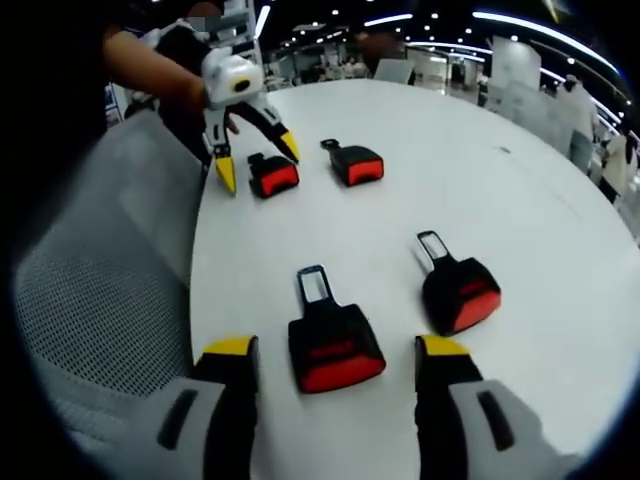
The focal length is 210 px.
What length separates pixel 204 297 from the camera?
0.160 meters

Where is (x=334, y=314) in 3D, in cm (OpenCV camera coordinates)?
(0.4, 4.0, 11.7)

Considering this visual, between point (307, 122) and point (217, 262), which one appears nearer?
point (217, 262)

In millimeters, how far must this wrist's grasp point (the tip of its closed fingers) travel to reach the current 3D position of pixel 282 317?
42

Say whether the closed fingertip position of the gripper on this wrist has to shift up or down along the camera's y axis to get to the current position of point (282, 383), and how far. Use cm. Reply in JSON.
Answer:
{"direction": "down", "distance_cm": 2.7}

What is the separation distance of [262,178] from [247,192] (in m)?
0.051

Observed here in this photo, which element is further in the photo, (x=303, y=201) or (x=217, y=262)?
(x=303, y=201)

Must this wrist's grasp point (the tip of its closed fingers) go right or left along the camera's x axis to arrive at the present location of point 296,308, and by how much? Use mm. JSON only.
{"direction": "left", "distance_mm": 26}

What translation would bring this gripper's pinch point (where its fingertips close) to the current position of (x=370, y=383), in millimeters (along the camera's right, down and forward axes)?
(23, 24, -18)

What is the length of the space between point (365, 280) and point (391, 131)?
34.8 cm

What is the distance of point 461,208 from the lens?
0.202 meters

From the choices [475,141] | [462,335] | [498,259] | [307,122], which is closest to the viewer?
[462,335]

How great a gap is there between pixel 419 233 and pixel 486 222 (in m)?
0.101

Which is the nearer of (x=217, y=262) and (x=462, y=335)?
(x=462, y=335)

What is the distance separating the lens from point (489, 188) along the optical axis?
0.225m

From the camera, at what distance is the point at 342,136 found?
36.0 centimetres

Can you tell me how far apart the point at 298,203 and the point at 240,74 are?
18.4 cm

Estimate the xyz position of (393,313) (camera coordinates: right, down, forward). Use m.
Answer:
(0.046, 0.048, 0.137)

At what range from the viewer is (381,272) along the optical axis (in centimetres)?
16.1

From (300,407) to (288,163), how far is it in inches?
9.35

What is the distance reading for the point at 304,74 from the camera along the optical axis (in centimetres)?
428.8

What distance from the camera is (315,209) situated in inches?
8.63

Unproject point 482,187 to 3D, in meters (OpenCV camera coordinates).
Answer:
(0.215, -0.080, 0.227)

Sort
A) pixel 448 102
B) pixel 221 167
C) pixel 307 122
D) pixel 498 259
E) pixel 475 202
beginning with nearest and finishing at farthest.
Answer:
pixel 498 259 < pixel 475 202 < pixel 221 167 < pixel 307 122 < pixel 448 102

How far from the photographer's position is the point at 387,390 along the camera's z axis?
103 millimetres

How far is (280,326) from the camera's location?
0.140m

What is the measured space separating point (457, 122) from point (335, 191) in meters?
0.507
